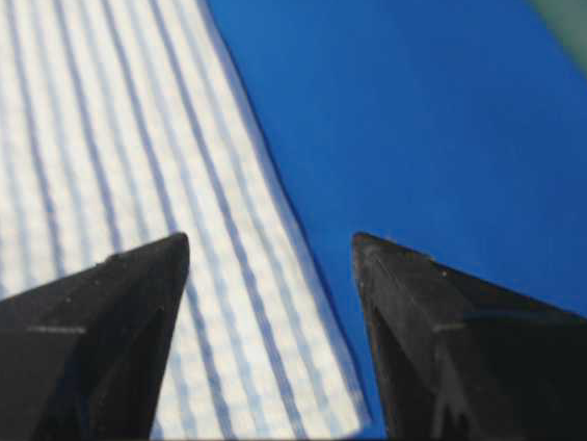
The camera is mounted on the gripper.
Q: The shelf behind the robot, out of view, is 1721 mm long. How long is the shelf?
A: 1721 mm
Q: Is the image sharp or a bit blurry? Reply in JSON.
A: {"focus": "a bit blurry"}
Q: Hey, which is nearer the camera, the surface at column 261, row 418 or the towel at column 73, row 118?
A: The surface at column 261, row 418.
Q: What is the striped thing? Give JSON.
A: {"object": "striped cloth"}
Q: Give me the depth of the surface at column 524, row 256.
A: 32.4 cm.
Q: Depth-wise, which is further back, the surface at column 548, row 8 or the surface at column 184, row 124?
A: The surface at column 548, row 8.
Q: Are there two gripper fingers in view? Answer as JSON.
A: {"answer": "yes"}
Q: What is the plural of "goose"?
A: Geese
Q: From where this photo was taken, how far away is the surface at column 471, row 203?
A: 33.9 cm.
